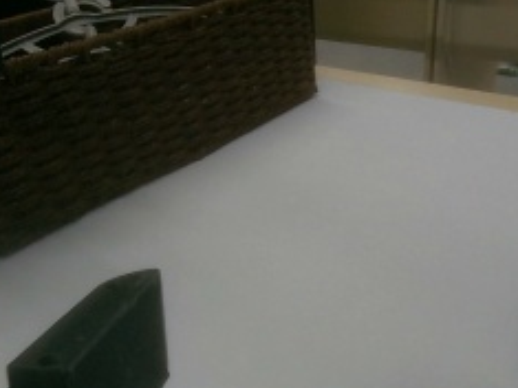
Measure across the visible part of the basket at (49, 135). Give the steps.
Actual size ≈ 11.4 cm
Opposite edges: (69, 42), (139, 184)
Apparent size = √((139 - 69)² + (184 - 42)²) = 158 px
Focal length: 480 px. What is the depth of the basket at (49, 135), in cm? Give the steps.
Depth = focal length · actual size / apparent size = 480 · 11.4 / 158 = 34.6 cm
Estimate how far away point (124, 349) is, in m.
0.079
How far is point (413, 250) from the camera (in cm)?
30.6
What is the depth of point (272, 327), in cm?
26.4
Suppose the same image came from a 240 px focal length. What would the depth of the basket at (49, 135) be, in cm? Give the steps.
Depth = focal length · actual size / apparent size = 240 · 11.4 / 158 = 17.3 cm
